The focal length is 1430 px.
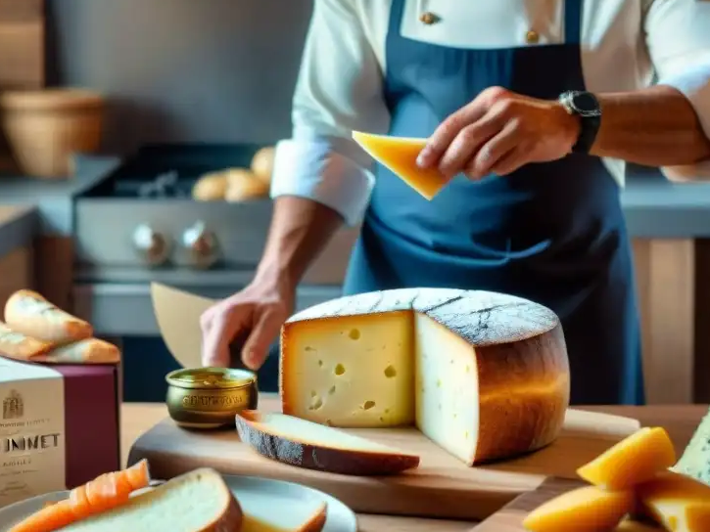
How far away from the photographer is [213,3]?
3.35 meters

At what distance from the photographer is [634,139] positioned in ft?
5.54

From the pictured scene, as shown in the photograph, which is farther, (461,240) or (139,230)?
(139,230)

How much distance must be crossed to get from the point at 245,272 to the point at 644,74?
1.02 m

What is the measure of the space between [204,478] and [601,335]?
0.99 metres

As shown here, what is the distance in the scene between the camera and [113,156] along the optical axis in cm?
328

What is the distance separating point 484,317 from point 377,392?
0.49ft

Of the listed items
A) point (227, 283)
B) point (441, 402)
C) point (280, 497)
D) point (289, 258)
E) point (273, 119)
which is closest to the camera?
point (280, 497)

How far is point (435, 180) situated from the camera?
1502mm

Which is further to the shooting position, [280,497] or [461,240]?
[461,240]

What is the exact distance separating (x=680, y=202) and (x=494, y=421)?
1461 millimetres

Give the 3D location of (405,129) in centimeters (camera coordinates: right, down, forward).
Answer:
(7, -20, 209)

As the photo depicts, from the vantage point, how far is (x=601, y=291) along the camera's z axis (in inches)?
80.3

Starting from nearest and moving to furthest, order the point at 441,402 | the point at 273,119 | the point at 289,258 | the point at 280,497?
the point at 280,497, the point at 441,402, the point at 289,258, the point at 273,119

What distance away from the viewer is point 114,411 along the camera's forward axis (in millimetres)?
1290

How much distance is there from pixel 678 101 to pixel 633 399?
507mm

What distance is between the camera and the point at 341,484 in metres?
1.32

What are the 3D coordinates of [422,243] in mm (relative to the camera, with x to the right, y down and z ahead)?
(98, -34, 2080)

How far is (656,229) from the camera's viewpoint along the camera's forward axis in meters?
2.72

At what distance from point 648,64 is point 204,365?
2.63 feet

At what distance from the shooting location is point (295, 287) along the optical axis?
6.37ft

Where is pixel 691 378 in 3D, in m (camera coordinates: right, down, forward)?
(0.66, 0.22, 2.79)

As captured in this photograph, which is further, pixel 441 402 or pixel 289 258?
pixel 289 258
